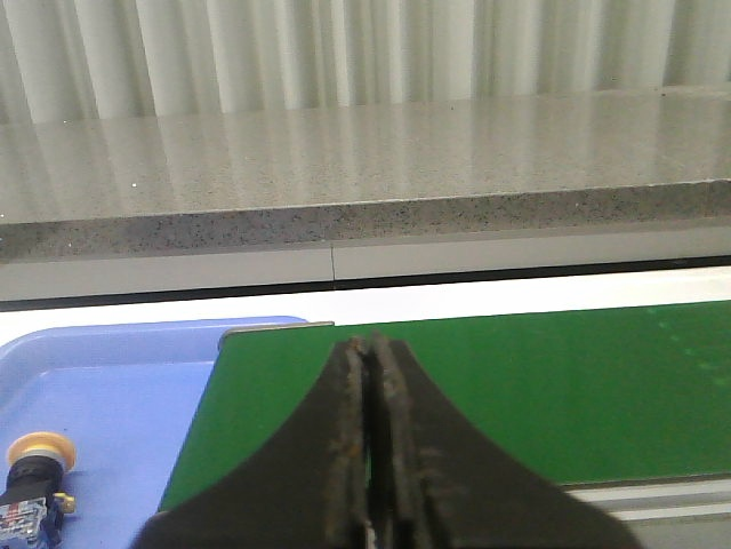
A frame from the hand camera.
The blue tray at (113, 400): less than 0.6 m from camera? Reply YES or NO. YES
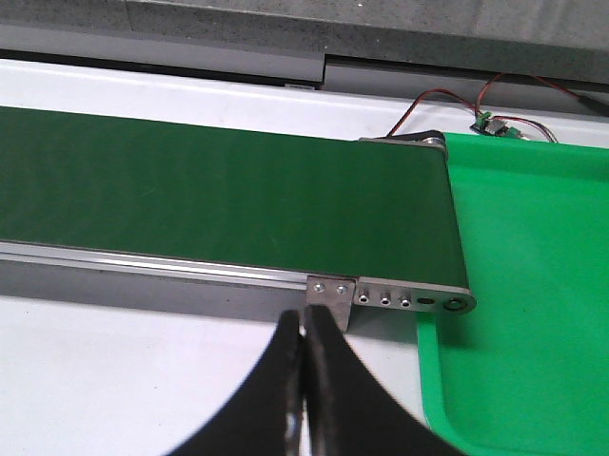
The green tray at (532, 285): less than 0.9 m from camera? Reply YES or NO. YES
